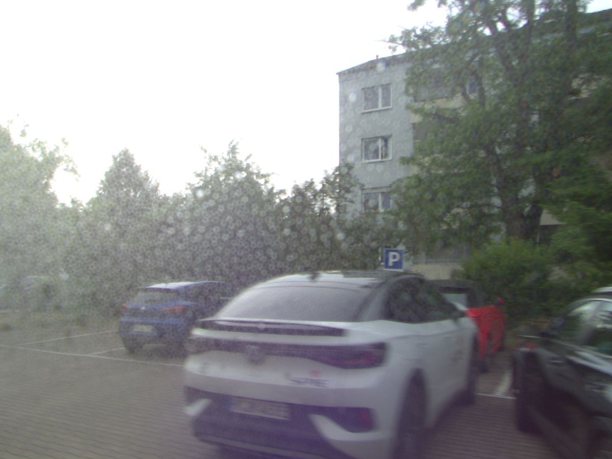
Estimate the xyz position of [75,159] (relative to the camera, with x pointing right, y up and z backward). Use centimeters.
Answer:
(-748, 219, -1660)

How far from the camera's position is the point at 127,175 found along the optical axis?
127ft

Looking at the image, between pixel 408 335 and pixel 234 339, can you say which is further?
pixel 408 335

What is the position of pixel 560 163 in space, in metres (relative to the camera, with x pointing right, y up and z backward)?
(7.18, 1.76, -16.25)

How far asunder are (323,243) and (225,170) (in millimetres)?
13681

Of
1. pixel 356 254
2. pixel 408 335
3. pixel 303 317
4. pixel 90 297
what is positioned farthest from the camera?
pixel 90 297

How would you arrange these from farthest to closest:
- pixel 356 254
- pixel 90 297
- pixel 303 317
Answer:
pixel 90 297 → pixel 356 254 → pixel 303 317

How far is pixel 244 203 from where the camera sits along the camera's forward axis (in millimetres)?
23645

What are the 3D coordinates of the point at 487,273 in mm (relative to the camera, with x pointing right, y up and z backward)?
(4165, -1005, -12796)

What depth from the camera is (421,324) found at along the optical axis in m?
4.70

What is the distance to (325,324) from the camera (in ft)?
12.1

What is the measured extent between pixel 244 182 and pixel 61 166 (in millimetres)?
10247

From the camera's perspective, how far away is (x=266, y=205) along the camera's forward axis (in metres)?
24.3

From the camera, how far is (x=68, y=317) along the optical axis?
54.1ft

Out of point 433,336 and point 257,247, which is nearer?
point 433,336

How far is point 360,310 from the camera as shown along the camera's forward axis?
3946 millimetres

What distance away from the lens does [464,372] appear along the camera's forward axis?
584 centimetres

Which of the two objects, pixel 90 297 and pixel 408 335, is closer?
pixel 408 335

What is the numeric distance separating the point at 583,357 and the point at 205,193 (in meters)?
20.4

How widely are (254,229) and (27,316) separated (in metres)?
12.7

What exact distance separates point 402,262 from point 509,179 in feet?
21.7

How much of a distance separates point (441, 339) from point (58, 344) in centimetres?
961

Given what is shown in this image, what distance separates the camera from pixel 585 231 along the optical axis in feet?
36.5
